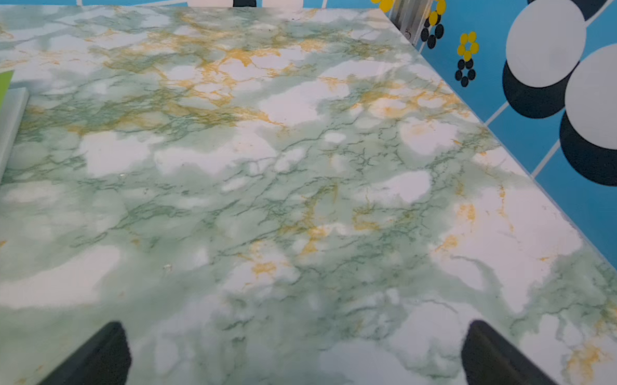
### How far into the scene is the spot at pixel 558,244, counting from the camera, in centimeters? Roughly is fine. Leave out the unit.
27

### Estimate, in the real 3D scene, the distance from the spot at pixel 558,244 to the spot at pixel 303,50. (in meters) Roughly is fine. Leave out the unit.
0.27

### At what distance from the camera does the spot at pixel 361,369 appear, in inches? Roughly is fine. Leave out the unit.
7

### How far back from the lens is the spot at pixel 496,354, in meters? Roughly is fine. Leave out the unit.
0.08

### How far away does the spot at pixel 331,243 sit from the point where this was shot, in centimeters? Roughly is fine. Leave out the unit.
22

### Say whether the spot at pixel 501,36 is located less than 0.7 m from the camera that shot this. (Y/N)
Y

